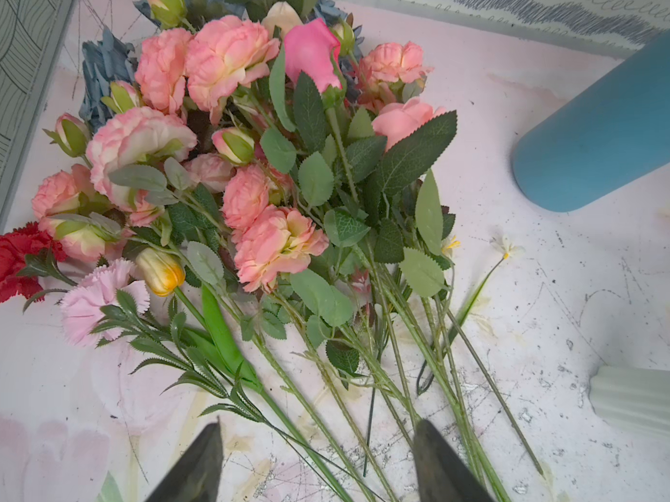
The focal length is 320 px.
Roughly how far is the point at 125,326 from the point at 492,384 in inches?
13.42

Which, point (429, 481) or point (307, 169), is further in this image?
point (307, 169)

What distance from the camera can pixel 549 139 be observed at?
34.1 cm

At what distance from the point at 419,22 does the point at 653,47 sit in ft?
0.820

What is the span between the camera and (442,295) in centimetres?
28.7

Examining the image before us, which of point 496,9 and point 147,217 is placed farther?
point 496,9

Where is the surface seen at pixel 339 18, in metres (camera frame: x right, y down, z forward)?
(0.003, -0.204, 0.310)

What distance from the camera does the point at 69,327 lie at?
0.233 metres

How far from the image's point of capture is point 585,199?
1.153 ft

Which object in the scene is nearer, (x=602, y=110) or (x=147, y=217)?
(x=147, y=217)

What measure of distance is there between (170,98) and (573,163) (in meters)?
0.362

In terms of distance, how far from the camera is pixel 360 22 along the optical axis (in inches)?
16.25

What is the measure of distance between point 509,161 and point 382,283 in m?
0.242

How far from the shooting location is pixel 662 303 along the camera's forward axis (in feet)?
1.273

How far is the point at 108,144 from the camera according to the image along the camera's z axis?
0.691ft

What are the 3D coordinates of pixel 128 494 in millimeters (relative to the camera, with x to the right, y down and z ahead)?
(-176, 195, 264)

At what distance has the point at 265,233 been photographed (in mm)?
236

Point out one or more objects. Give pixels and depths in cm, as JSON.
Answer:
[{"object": "red carnation", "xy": [6, 267], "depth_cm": 24.3}]
